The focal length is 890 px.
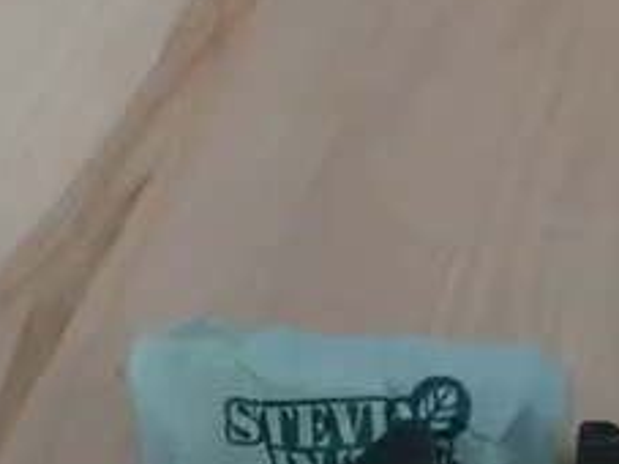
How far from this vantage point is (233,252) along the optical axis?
0.413 ft

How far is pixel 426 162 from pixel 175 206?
0.121ft

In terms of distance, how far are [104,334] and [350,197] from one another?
0.04 m

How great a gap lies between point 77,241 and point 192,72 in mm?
32

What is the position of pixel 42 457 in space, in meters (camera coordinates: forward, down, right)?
(0.116, 0.029, -0.034)

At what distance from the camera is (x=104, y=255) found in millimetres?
129

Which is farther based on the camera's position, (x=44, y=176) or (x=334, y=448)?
(x=44, y=176)

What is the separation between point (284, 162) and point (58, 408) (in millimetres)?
46

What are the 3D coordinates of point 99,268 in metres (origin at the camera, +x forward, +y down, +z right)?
(0.128, 0.005, -0.029)

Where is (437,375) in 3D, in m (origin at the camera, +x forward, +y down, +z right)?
(0.111, 0.018, 0.017)

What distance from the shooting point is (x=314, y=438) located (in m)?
0.11

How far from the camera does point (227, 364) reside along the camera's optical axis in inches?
4.52

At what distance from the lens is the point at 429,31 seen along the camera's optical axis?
0.14m

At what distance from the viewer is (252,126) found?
135mm

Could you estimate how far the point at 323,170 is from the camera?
13.0cm

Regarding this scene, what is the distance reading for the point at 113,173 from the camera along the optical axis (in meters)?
0.14

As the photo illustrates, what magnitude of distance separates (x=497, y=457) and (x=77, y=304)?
61 mm

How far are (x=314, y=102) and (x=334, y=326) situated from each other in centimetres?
3.7

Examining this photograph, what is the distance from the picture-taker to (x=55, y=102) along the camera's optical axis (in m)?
0.14
